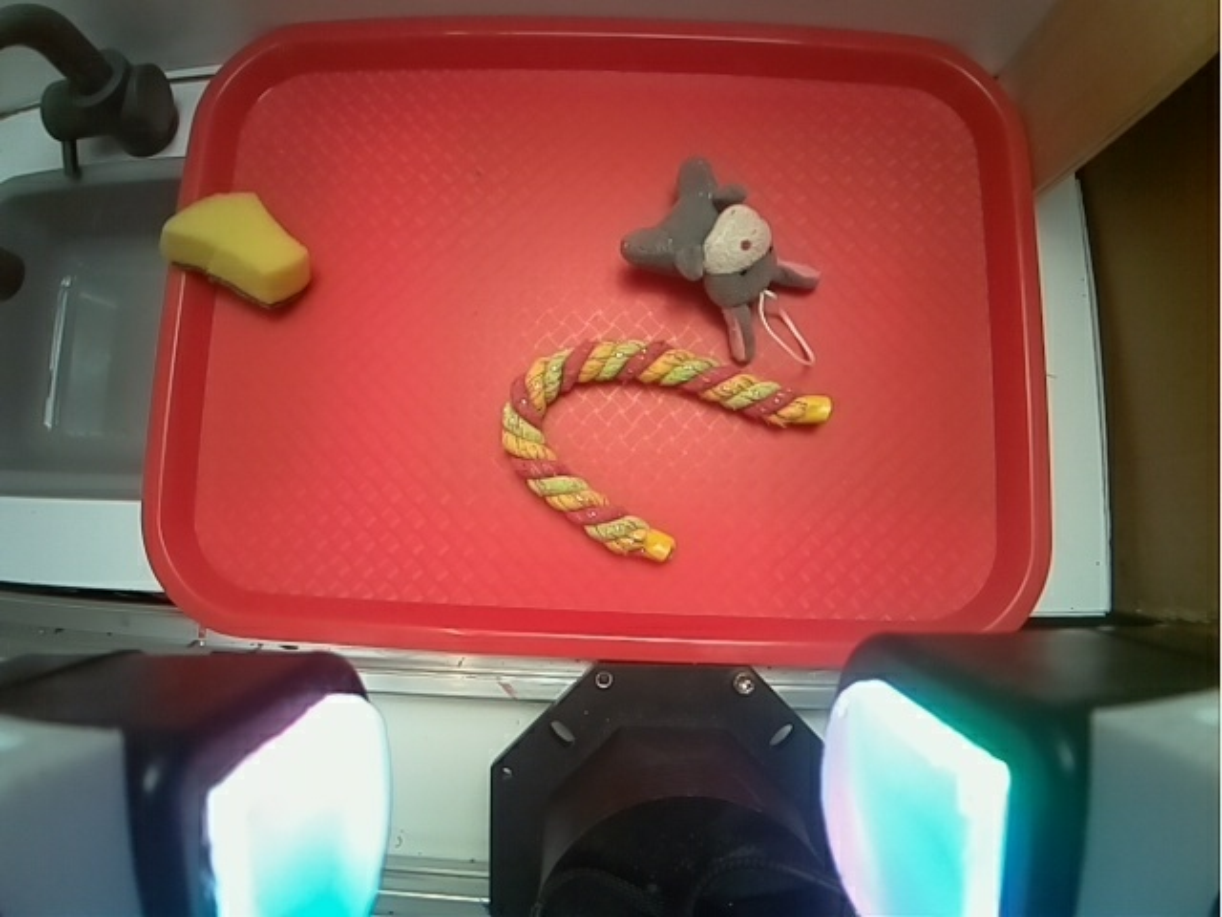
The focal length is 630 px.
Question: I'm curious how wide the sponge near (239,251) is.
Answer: Around 0.047 m.

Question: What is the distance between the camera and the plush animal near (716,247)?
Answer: Around 0.305 m.

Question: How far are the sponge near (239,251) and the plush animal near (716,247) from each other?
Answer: Around 0.239 m.

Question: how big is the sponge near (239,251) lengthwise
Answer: Around 0.076 m.

